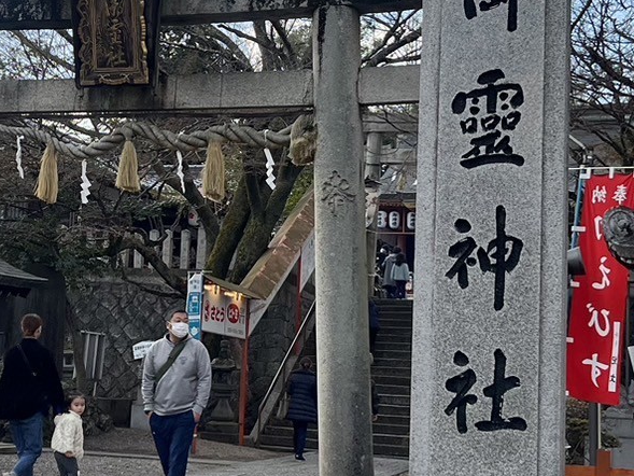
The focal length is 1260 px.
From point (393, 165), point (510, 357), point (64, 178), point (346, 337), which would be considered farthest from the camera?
point (64, 178)

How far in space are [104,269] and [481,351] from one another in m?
18.8

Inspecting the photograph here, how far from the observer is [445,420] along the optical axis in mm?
7425

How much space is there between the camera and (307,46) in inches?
905

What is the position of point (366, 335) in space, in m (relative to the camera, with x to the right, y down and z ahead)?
(0.43, 0.88, 11.57)

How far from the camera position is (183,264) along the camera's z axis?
2731cm

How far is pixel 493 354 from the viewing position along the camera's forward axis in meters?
7.42

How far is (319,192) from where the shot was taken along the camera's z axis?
11568mm

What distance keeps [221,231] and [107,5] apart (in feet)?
40.2

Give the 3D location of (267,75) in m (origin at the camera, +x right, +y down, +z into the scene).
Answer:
(-0.50, -1.62, 12.52)

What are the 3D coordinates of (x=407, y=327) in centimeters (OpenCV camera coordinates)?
(193, 194, 2789)

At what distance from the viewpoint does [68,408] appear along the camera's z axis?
13.6 m

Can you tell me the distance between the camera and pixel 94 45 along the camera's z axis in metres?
12.5

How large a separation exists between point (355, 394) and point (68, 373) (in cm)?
1556

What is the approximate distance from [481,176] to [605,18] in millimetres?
8447

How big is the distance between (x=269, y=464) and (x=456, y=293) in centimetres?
1216

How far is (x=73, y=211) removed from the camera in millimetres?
25135

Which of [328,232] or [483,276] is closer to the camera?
[483,276]

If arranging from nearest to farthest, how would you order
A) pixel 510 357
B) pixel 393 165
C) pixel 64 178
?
pixel 510 357, pixel 393 165, pixel 64 178

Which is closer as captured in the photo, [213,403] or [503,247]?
[503,247]

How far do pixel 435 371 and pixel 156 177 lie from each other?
16.0m

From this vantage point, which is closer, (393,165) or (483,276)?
(483,276)

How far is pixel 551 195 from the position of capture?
7485mm
